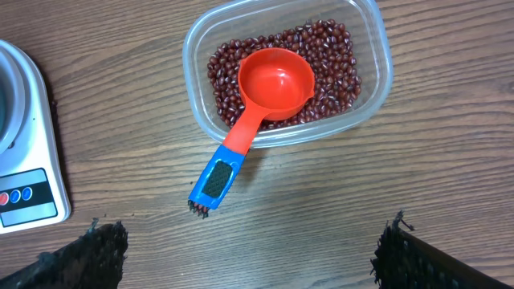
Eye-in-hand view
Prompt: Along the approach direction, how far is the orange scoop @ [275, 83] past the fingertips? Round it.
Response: Approx. 17 cm.

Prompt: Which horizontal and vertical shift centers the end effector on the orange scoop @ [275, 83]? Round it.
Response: Just 2 cm right and 2 cm up.

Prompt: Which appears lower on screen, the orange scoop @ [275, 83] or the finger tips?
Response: In the photo, the finger tips appear lower than the orange scoop @ [275, 83].

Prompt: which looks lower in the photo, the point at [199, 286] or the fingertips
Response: The point at [199, 286] is lower in the photo.

